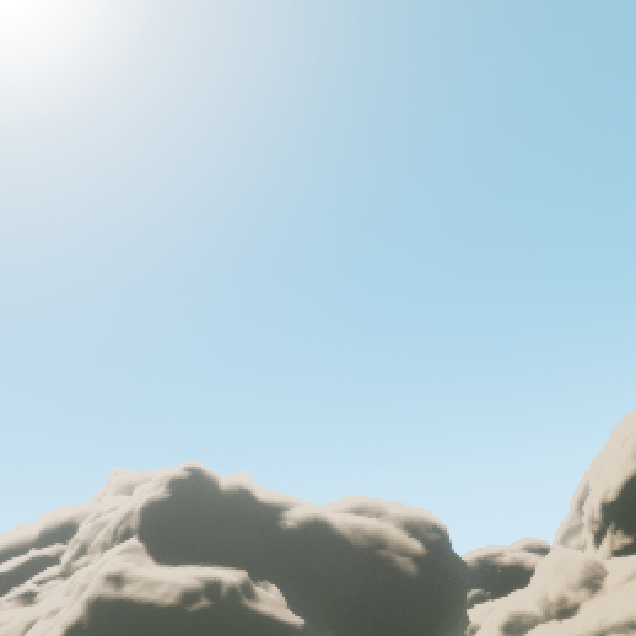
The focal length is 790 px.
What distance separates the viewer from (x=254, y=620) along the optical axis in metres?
48.2

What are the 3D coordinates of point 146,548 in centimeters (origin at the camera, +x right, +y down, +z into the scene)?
(-1204, 1700, 5515)

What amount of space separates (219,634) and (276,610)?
537cm

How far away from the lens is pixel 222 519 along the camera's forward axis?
65005 mm

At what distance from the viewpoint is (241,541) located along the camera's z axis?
6132cm

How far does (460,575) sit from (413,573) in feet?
20.9

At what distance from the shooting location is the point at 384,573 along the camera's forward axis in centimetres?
6546

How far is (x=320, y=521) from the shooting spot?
67696mm

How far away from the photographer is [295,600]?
56.8 meters

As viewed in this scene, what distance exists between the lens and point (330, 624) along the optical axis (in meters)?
58.9

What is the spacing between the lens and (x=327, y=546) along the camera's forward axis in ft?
216

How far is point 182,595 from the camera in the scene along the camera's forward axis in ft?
158

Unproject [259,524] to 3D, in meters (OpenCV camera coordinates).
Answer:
(-4.96, 18.35, 65.85)

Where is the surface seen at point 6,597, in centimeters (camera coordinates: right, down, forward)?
(-2252, 2111, 5724)
